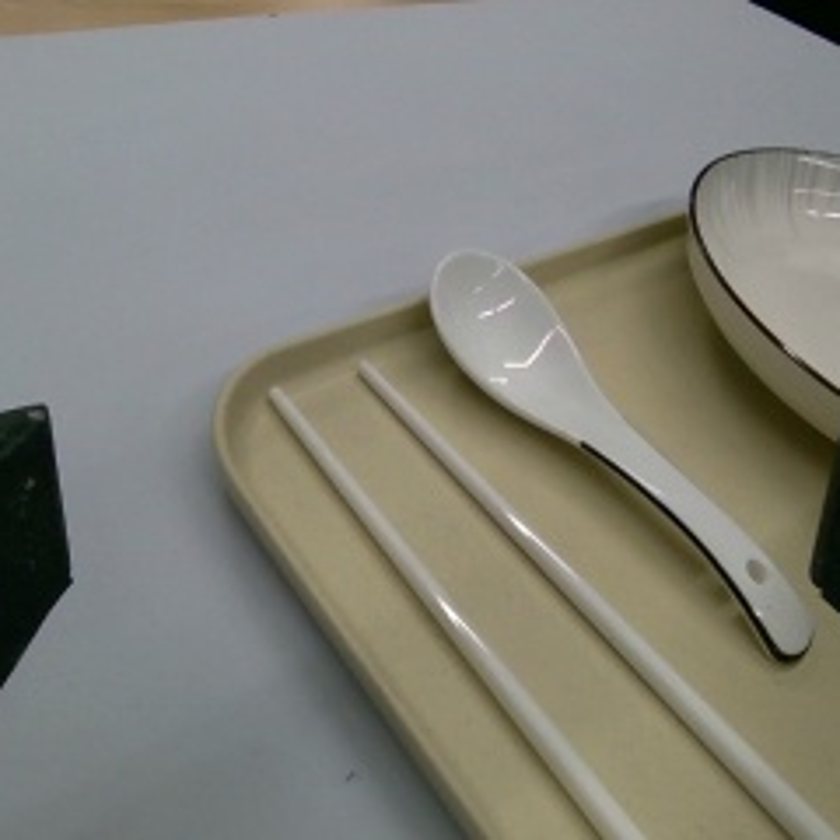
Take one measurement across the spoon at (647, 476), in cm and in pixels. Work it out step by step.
True size ≈ 13.4 cm
Edge pixels: (437, 266), (811, 639)
Size in the image = √((811 - 437)² + (639 - 266)²) = 528 px
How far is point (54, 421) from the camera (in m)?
0.186
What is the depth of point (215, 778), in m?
0.141
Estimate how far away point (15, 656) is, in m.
0.080
